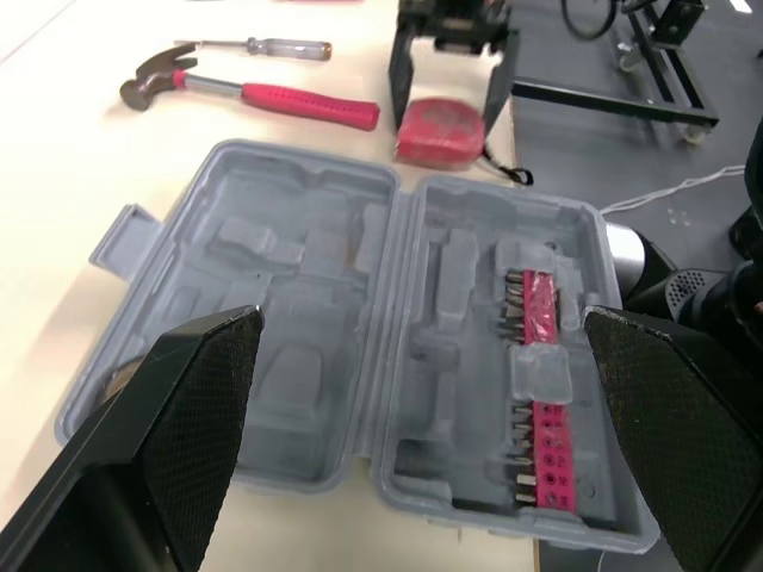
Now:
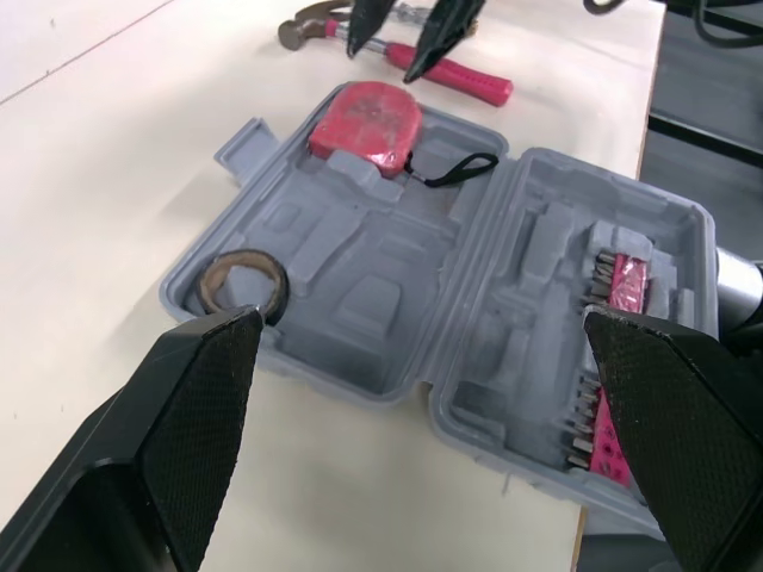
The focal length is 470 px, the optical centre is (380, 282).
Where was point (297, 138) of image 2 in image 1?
[180, 215]
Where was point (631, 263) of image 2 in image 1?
[538, 278]
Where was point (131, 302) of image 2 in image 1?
[25, 442]
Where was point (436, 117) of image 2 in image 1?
[322, 160]
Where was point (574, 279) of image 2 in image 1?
[488, 304]
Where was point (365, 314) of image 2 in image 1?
[288, 394]
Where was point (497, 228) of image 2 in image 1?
[405, 271]
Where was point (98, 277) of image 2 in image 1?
out of view
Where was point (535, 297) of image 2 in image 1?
[455, 333]
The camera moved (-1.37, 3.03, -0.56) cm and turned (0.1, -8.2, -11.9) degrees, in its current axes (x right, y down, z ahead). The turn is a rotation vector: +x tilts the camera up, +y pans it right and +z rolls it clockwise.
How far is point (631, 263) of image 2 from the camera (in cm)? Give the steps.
In image 1: (538, 278)
Lens distortion: small
With the camera's turn undone = (538, 278) rotated by (-0.1, 8.2, 11.9) degrees = (614, 321)
Parallax in y = 321 - 263 = 58 px
Pixels from centre = 321 - 282 = 39 px
Depth = (focal length · move down - pixels from centre · move ahead) / parallax = (470 · 3.03 - 39 · (-0.56)) / 58 = (1424.1 - (-21.84)) / 58 = 1445.94 / 58 = 24.9 cm
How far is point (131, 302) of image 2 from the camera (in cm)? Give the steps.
In image 1: (25, 442)
Lens distortion: small
With the camera's turn undone = (25, 442) rotated by (-0.1, 8.2, 11.9) degrees = (98, 365)
Parallax in y = 365 - 302 = 63 px
Pixels from centre = 365 - 282 = 83 px
Depth = (focal length · move down - pixels from centre · move ahead) / parallax = (470 · 3.03 - 83 · (-0.56)) / 63 = (1424.1 - (-46.48)) / 63 = 1470.58 / 63 = 23.3 cm
